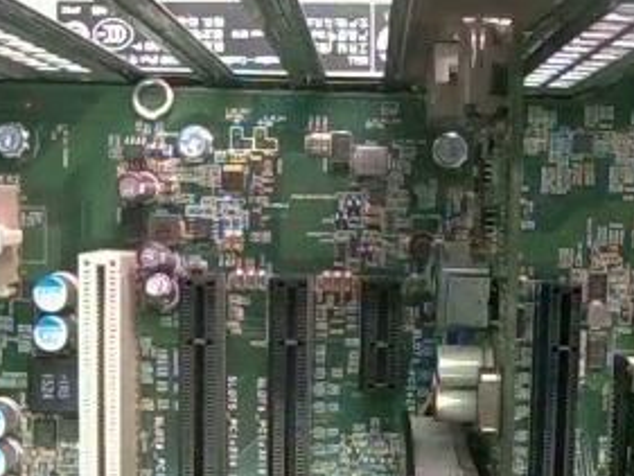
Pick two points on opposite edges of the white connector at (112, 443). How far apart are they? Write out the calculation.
True size ≈ 1.3 cm
Edge pixels: (80, 443), (139, 443)
Apparent size = 139 - 80 = 59 px
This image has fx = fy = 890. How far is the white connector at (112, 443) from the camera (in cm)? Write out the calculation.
Depth = focal length * true size / apparent size = 890 * 1.3 / 59 = 19.6 cm
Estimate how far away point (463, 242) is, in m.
0.21
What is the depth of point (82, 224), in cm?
20.4
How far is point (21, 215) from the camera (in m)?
0.20
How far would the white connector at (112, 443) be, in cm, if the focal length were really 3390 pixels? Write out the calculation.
Depth = focal length * true size / apparent size = 3390 * 1.3 / 59 = 74.7 cm
